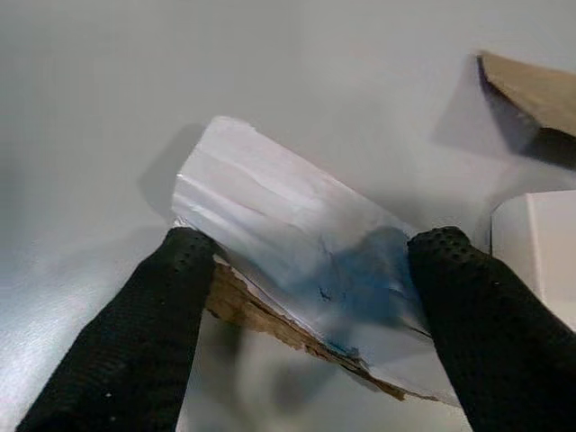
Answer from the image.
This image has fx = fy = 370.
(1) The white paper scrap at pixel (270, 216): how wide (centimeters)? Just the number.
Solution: 4.0
